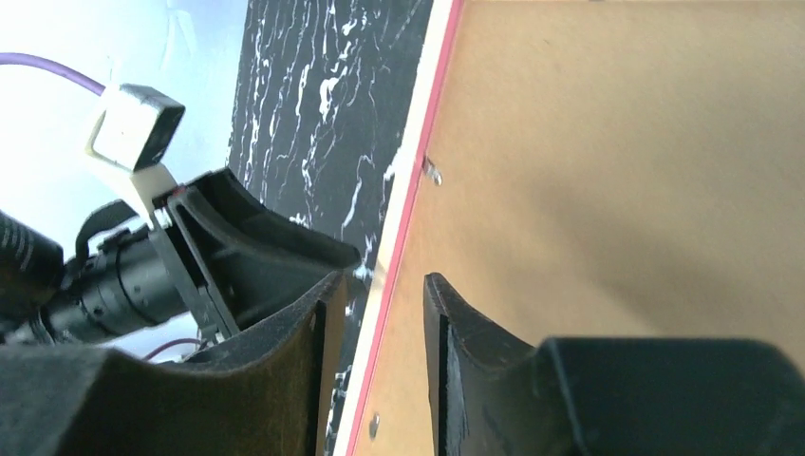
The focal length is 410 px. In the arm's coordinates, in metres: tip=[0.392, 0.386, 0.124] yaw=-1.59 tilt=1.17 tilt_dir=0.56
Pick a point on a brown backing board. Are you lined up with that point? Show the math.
Brown backing board: pixel (610, 222)
Going straight down, the gripper lands at: (534, 266)
Error right in the image ≈ 0.037 m
Error up in the image ≈ 0.022 m
Image right, in the arm's axes = (cos(yaw), sin(yaw)) = (cos(-1.59), sin(-1.59)) = (-0.019, -1.000)
Image up, in the arm's axes = (-sin(yaw), cos(yaw)) = (1.000, -0.019)
Move = error right · image right + error up · image up = 0.037 · (-0.019, -1.000) + 0.022 · (1.000, -0.019) = (0.021, -0.037) m
Target = tip + move = (0.392, 0.386) + (0.021, -0.037) = (0.413, 0.349) m
Distance to move = √(0.021² + (-0.037)²) = 0.043 m
Lined up (within 0.02 m)? 0.043 ≥ 0.02, so no
